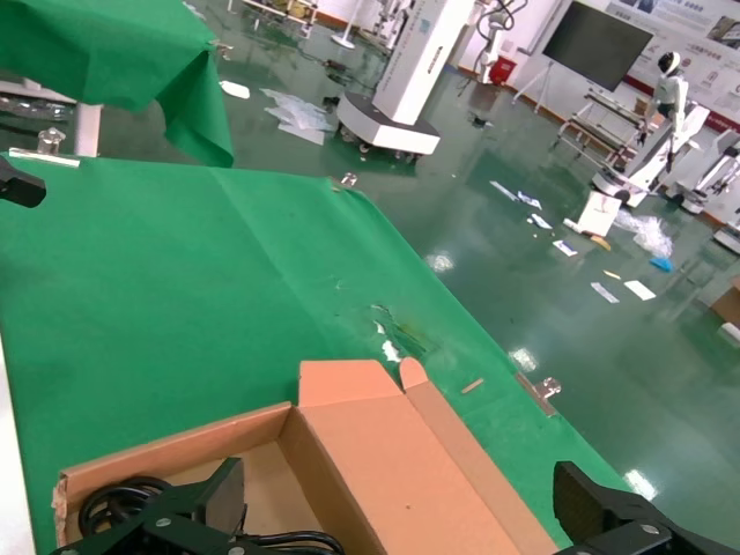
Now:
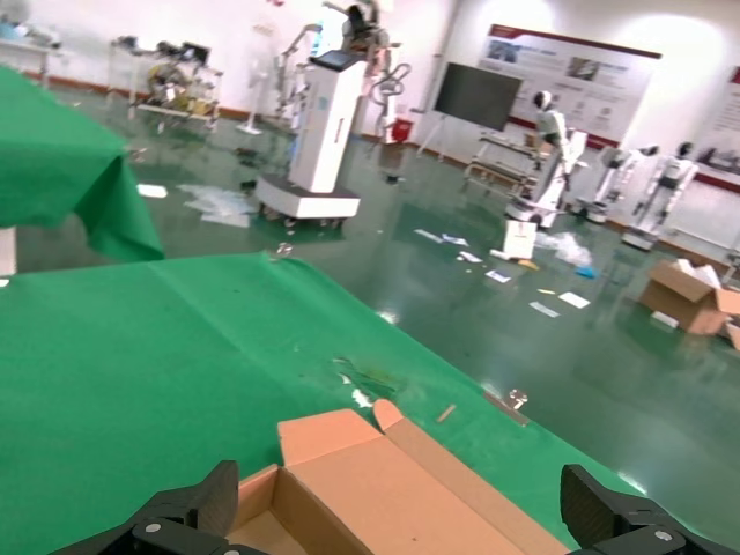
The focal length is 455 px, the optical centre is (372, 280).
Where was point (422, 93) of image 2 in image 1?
[535, 32]
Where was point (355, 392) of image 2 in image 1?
[386, 344]
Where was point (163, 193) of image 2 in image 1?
[246, 94]
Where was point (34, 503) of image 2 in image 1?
[67, 382]
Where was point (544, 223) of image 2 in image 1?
[630, 202]
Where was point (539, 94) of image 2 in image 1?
[668, 55]
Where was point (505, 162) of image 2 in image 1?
[607, 126]
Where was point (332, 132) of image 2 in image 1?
[427, 60]
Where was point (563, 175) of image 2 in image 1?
[668, 153]
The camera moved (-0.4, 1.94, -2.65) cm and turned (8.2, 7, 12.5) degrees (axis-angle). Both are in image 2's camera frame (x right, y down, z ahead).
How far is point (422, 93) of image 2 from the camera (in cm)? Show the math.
Match in image 1: (535, 32)
Lens distortion: small
With the camera's turn undone = (535, 32) rotated by (-8.2, -7, -12.5) degrees = (422, 96)
Parallax in y = 96 - 93 = 3 px, too small to triangulate
Depth by eye ≈ 699.1 cm
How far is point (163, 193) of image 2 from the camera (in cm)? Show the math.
Match in image 1: (246, 94)
Lens distortion: small
With the camera's turn undone = (246, 94) rotated by (-8.2, -7, -12.5) degrees = (160, 196)
Parallax in x = 160 - 163 = -3 px, too small to triangulate
Depth by eye ≈ 313.6 cm
